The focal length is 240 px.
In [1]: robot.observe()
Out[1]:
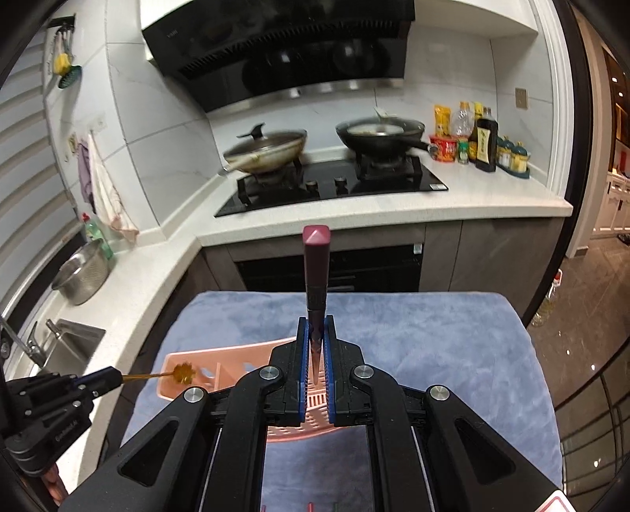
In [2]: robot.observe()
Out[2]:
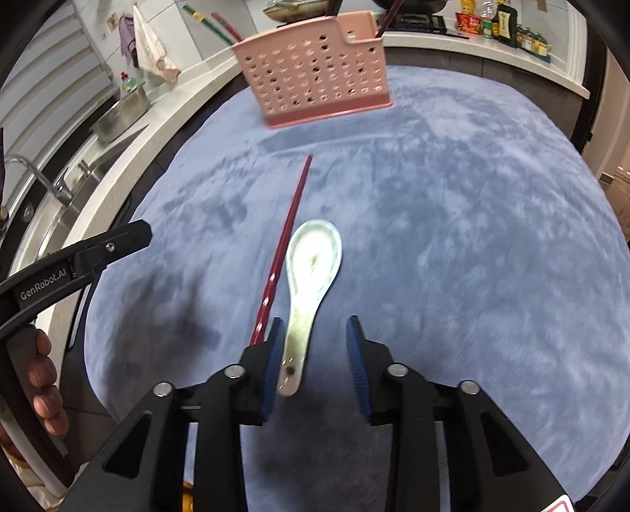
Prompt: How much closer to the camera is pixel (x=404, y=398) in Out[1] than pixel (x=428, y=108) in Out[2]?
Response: 0.194 m

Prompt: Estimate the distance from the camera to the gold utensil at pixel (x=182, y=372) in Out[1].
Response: 0.231 m

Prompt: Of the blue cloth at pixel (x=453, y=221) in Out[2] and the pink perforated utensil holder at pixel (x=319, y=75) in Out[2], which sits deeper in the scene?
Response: the pink perforated utensil holder

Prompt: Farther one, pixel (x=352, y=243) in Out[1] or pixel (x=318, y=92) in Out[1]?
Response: pixel (x=318, y=92) in Out[1]

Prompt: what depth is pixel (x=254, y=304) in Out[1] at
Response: 0.492 m

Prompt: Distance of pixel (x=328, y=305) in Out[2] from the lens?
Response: 0.164 m

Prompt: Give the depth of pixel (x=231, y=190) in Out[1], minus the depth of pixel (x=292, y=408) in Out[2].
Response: 0.842 m

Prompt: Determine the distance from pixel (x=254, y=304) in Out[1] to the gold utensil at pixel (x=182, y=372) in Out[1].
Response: 0.266 m

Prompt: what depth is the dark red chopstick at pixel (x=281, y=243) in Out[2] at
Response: 0.199 m

